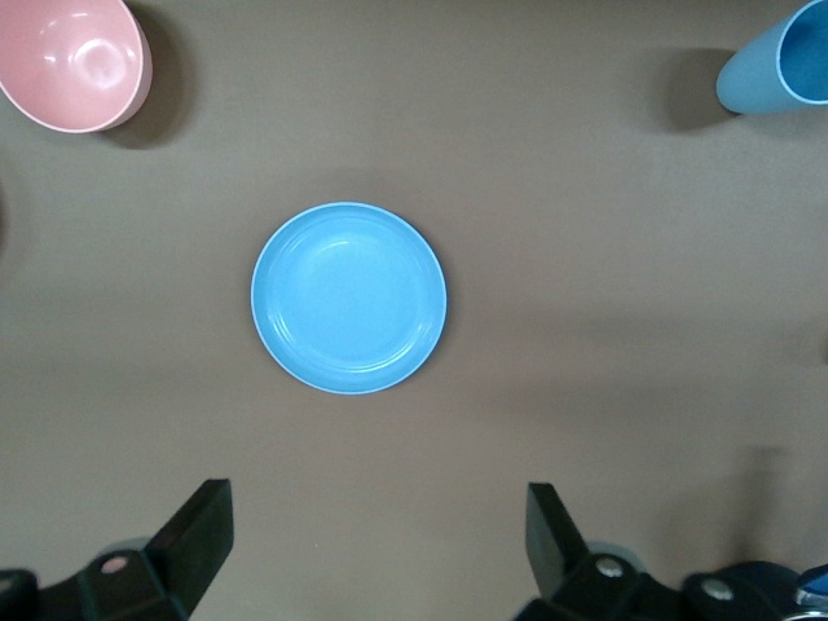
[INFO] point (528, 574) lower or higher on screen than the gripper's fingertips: lower
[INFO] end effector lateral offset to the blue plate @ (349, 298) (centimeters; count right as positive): -5.6
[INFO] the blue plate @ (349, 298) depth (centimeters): 52.6
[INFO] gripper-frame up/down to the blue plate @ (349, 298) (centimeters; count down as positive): -3.2
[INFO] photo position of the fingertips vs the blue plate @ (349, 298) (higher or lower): lower
